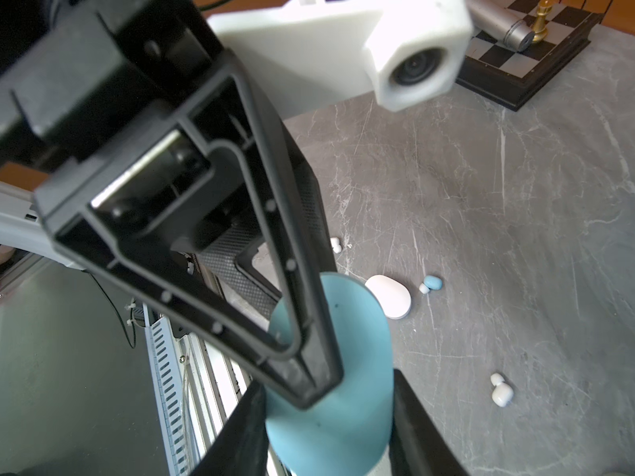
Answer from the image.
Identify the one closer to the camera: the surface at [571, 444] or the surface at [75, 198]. The surface at [75, 198].
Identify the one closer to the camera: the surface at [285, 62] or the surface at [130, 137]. The surface at [130, 137].
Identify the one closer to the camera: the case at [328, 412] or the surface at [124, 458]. The case at [328, 412].
